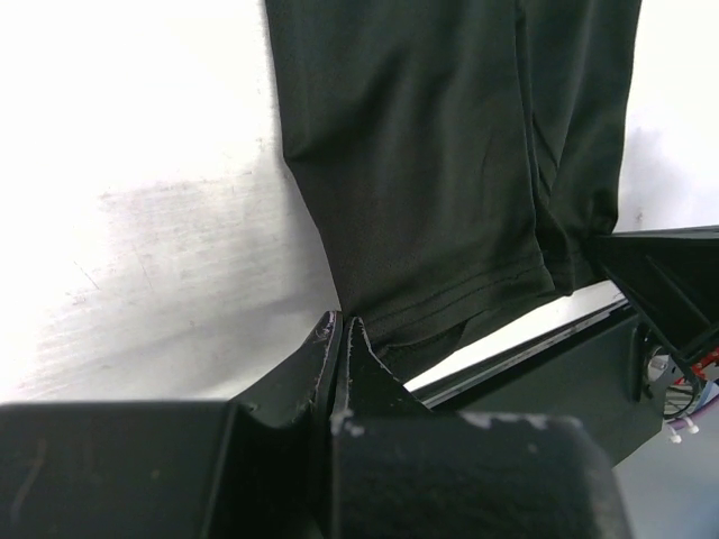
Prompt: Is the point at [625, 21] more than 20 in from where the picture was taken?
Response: No

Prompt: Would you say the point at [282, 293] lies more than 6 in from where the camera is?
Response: Yes

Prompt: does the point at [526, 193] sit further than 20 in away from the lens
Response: No

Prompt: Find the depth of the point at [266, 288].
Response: I'd say 7.0 in.

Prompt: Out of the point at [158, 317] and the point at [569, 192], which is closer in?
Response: The point at [158, 317] is the nearer one.

